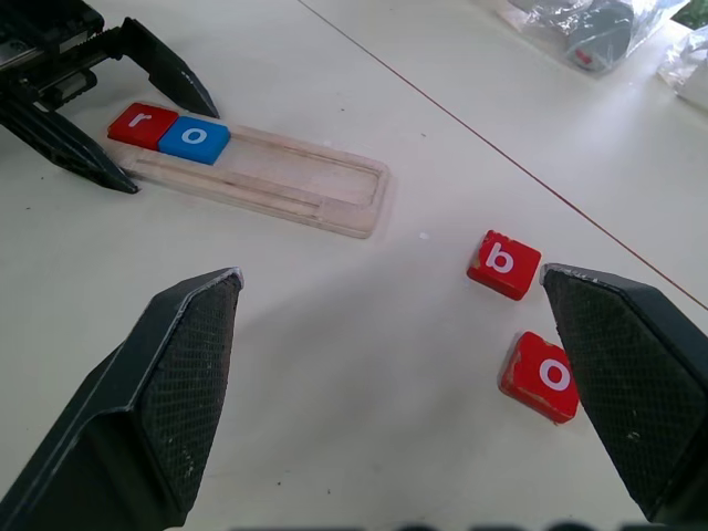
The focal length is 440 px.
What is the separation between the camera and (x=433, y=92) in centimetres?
33.5

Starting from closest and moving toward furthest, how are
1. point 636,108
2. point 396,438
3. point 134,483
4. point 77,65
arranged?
point 134,483, point 396,438, point 77,65, point 636,108

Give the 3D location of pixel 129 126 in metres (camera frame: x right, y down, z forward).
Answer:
(-0.124, -0.078, 0.245)

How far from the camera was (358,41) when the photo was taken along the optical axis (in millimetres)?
372

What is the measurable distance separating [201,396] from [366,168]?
21.3 centimetres

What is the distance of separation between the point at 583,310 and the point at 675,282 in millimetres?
204

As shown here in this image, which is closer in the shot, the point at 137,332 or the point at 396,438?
the point at 137,332

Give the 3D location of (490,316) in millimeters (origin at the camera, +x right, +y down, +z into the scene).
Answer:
(70, 25, 213)

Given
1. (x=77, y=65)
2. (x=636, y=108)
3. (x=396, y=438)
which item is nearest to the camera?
(x=396, y=438)

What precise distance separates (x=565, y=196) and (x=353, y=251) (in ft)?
0.48

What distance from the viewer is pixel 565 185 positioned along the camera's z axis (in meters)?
0.28

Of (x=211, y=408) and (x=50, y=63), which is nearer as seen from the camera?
(x=211, y=408)

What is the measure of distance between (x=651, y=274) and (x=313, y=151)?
0.679 ft

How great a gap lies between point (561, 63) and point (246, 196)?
12.83 inches

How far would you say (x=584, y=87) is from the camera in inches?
14.53

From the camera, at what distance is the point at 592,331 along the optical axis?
0.273 feet

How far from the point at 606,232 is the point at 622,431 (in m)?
0.22

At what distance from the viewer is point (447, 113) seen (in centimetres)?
32.0

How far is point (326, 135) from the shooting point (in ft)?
0.93

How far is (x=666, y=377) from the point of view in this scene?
2.50 inches

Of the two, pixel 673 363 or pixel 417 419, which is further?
pixel 417 419

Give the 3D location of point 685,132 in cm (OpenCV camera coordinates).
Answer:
(26.8, -10.6, 34.2)

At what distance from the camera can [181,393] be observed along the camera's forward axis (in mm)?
69
